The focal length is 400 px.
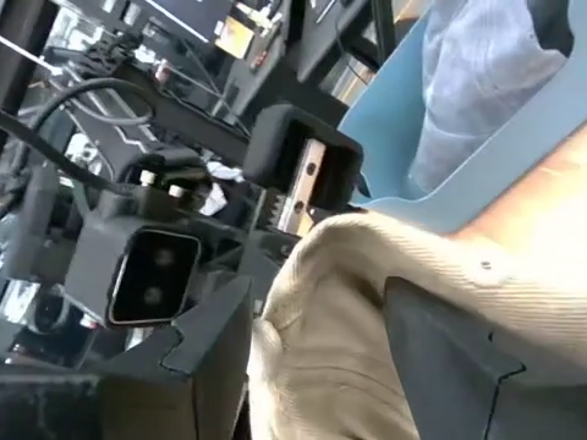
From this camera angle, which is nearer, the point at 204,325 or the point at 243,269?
the point at 204,325

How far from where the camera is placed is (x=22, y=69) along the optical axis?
268.0 cm

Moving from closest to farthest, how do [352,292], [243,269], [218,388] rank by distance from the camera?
[218,388] < [352,292] < [243,269]

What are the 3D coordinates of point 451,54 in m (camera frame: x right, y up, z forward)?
(0.134, 0.140, 0.338)

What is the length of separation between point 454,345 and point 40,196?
222mm

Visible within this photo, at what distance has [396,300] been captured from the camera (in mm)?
93

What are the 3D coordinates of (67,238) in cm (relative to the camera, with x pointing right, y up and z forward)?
(-12.6, -1.1, 21.7)

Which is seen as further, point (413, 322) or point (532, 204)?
point (532, 204)

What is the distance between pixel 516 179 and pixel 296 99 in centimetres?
75.3

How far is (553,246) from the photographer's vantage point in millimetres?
339

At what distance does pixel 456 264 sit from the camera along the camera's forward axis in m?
0.084

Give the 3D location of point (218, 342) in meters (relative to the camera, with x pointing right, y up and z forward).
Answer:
(-0.013, -0.021, 0.068)

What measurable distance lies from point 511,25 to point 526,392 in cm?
32.0

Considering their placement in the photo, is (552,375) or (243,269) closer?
(552,375)

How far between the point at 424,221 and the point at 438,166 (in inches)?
2.61

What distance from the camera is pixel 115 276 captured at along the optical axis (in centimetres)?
16.8

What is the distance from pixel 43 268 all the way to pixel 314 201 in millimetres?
152

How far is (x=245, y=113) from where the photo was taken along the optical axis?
3.468 ft

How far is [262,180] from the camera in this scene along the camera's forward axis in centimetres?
19.3

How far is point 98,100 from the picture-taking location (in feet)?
1.245

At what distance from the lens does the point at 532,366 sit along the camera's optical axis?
0.193 ft

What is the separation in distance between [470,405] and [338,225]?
1.86 inches

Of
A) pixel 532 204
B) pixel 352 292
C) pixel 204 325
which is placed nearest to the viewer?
pixel 204 325
